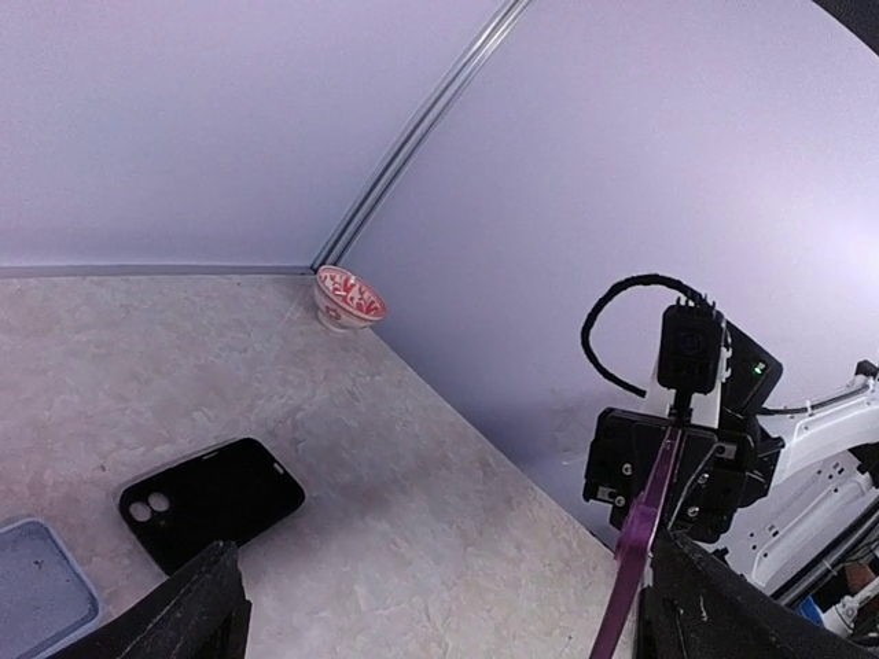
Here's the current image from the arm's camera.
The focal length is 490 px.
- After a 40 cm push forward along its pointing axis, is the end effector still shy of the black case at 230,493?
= no
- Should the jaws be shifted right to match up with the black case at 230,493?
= no
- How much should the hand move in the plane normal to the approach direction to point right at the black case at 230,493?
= left: 16.1 cm, then down: 17.0 cm
